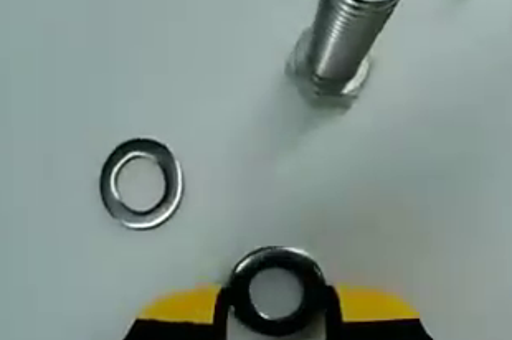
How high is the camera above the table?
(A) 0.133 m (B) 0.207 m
(A)

